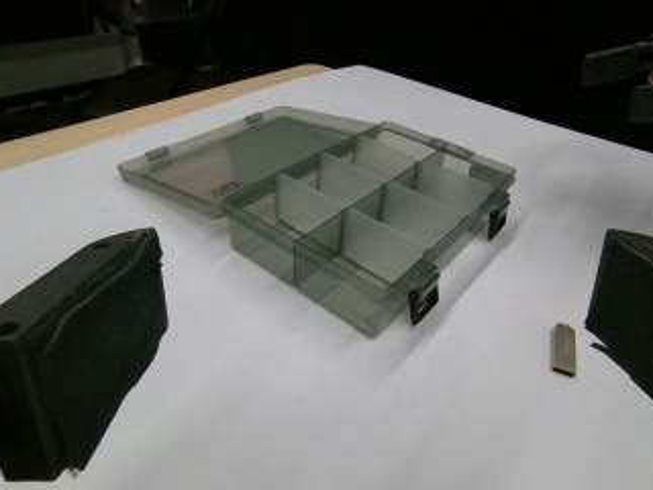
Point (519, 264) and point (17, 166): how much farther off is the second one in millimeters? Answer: 62
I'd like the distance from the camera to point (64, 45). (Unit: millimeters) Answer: 1483
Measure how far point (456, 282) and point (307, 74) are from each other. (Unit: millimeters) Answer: 480
